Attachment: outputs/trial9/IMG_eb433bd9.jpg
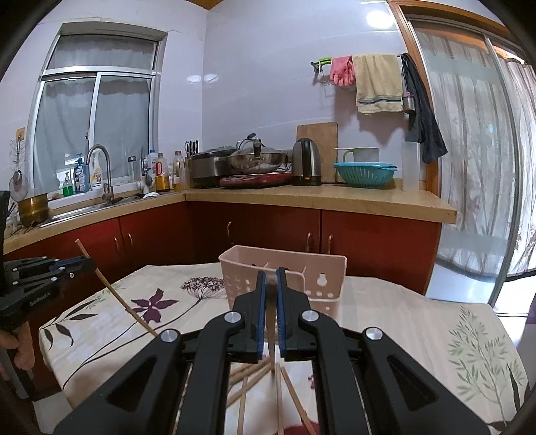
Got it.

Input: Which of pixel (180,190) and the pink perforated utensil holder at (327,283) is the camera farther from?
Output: pixel (180,190)
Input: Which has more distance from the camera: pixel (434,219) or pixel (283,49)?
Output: pixel (283,49)
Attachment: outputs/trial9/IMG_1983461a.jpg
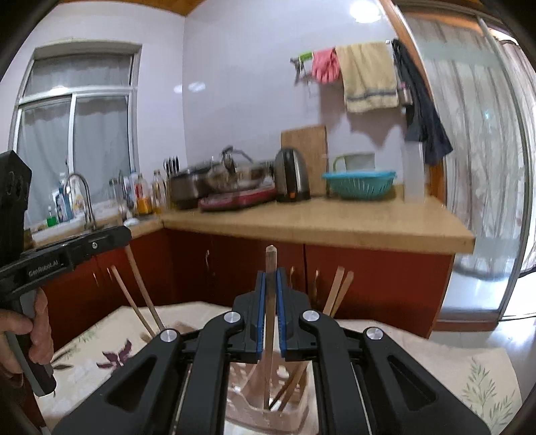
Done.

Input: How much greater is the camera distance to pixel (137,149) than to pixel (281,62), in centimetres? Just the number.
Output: 31.1
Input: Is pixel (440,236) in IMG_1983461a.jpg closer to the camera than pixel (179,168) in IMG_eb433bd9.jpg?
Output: yes
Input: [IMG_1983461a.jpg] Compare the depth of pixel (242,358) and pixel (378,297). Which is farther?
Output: pixel (378,297)
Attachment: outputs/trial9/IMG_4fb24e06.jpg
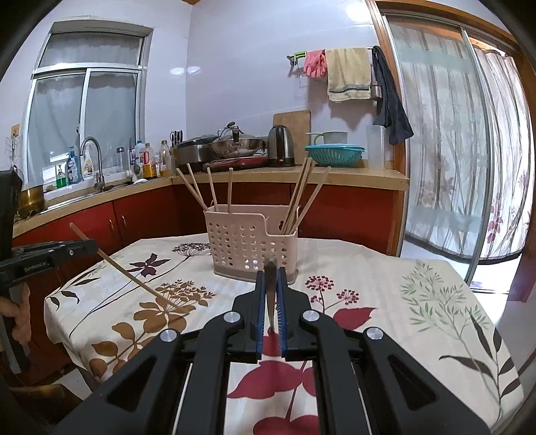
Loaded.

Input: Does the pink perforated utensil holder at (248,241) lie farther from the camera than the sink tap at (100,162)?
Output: no
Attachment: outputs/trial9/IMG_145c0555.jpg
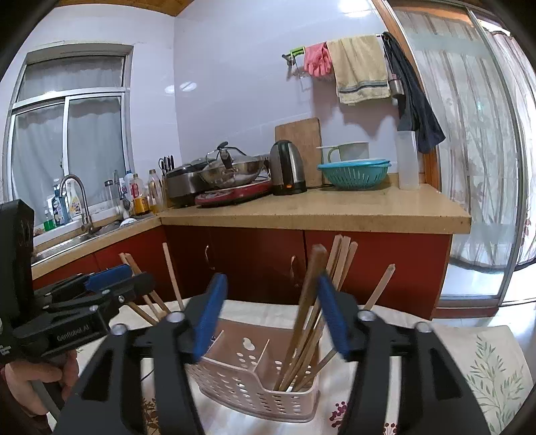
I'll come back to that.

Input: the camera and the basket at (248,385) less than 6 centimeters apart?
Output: no
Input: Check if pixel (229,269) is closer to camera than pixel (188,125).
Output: yes
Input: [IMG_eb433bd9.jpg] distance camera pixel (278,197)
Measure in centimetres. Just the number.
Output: 67.3
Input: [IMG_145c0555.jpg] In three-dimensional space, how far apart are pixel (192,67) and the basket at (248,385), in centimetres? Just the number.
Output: 192.2
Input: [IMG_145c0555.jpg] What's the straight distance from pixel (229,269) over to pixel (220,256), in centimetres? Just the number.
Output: 5.8
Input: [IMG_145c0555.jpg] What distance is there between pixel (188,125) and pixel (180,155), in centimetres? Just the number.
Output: 27.7
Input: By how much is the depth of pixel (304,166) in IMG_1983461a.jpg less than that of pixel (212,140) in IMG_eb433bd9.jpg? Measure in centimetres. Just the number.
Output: 78.4
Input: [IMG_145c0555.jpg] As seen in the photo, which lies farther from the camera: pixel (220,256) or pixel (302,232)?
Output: pixel (220,256)
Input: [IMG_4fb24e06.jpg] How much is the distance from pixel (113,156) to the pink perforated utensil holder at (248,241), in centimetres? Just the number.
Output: 165.7
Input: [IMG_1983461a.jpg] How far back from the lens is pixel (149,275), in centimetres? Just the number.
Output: 83.8
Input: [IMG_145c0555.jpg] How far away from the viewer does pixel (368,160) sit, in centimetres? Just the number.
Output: 63.1
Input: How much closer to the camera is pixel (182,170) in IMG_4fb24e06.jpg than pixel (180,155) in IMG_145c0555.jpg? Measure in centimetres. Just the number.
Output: 35.0
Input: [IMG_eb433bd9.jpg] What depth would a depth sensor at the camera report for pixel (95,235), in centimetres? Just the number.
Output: 62.0
